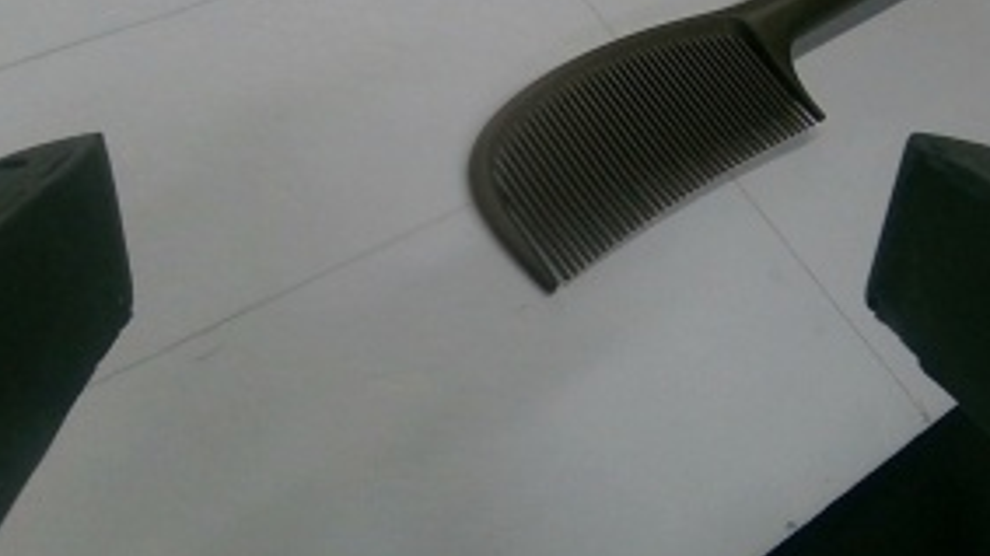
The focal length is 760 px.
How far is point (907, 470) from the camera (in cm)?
18.6
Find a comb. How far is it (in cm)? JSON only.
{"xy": [648, 117], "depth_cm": 21.9}
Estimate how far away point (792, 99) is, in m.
0.23
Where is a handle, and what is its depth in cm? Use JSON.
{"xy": [788, 12], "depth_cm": 23.5}
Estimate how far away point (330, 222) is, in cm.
19.5
